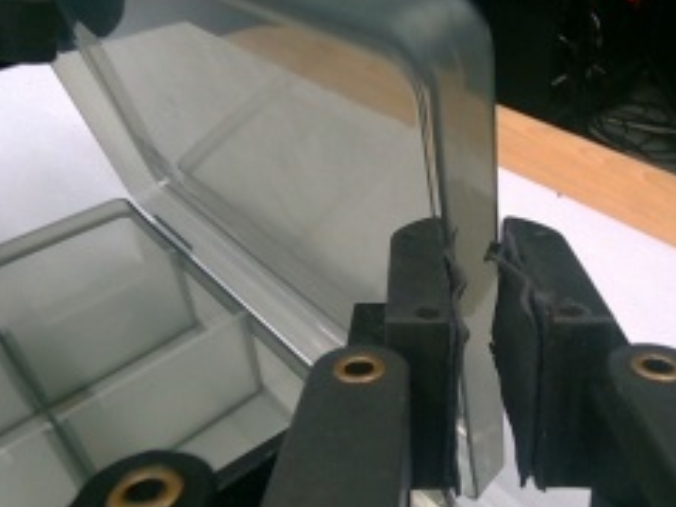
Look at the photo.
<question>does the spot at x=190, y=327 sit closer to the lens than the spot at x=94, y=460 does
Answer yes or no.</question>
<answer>No</answer>
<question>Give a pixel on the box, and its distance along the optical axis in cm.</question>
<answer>x=7, y=346, 22.0 cm</answer>
